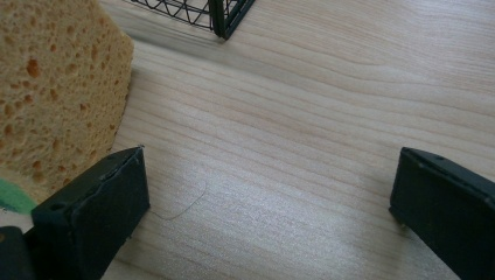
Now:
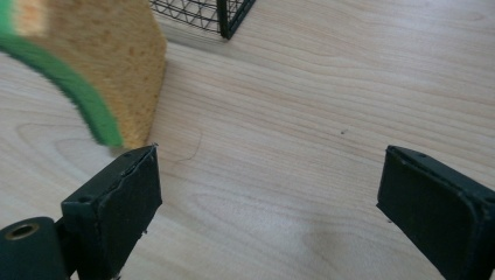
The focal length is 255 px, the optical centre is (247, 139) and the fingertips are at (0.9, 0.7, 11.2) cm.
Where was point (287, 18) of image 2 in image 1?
[310, 8]
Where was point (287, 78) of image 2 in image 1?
[309, 98]
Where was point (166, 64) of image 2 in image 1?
[134, 76]
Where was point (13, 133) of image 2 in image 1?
out of view
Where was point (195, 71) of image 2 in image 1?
[176, 87]
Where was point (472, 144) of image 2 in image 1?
out of view
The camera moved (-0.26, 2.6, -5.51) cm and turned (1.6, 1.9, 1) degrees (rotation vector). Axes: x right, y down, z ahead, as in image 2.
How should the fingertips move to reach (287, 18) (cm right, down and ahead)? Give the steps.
In image 1: (310, 8)
Lens distortion: small
Without the rotation = (310, 8) rotated by (-1.6, -1.9, -1) degrees = (298, 17)
Disparity in x = 298 - 287 = 11 px
Pixels from centre = 298 - 247 = 51 px
Depth = (focal length * move right - pixels from centre * move ahead) / disparity = (255 * (-0.26) - 51 * (-5.51)) / 11 = (-66.3 - (-281.01)) / 11 = 214.71 / 11 = 19.5 cm
Right of the camera ≈ 3.1 cm
Down from the camera ≈ -9.4 cm
Offset = (right, down, depth) - fingertips = (3.1, -9.4, 19.5) - (0.9, 0.7, 11.2) = (2.2, -10.1, 8.3) cm
Between the fingers? no
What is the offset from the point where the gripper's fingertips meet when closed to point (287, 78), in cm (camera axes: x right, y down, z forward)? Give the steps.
In image 1: (309, 98)
Lens distortion: small
Without the rotation = (309, 98) rotated by (-1.6, -1.9, -1) degrees = (299, 105)
Disparity in y = 105 - 78 = 27 px
Pixels from centre = 105 - 139 = -34 px
Depth = (focal length * move down - pixels from centre * move ahead) / disparity = (255 * 2.6 - (-34) * (-5.51)) / 27 = (663 - 187.34) / 27 = 475.66 / 27 = 17.6 cm
Right of the camera = (x - centre x) * depth / focal length = (287 - 247) * 17.6 / 255 = 2.8 cm
Down from the camera = (y - centre y) * depth / focal length = (78 - 139) * 17.6 / 255 = -4.2 cm
Offset = (right, down, depth) - fingertips = (2.8, -4.2, 17.6) - (0.9, 0.7, 11.2) = (1.9, -4.9, 6.4) cm
Between the fingers? no
